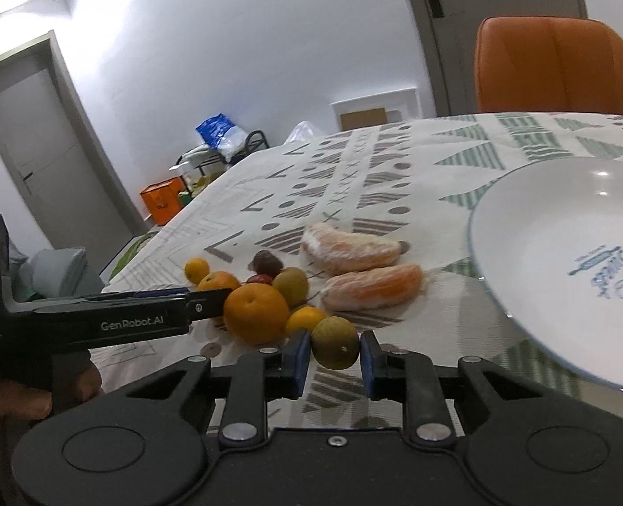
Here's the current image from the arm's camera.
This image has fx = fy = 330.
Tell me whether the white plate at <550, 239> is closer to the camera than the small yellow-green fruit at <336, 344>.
No.
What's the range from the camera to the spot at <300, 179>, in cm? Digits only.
41.1
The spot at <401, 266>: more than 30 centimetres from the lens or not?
No.
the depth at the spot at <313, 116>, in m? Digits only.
1.736
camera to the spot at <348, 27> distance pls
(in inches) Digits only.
53.2
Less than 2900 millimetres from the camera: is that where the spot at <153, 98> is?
Yes.
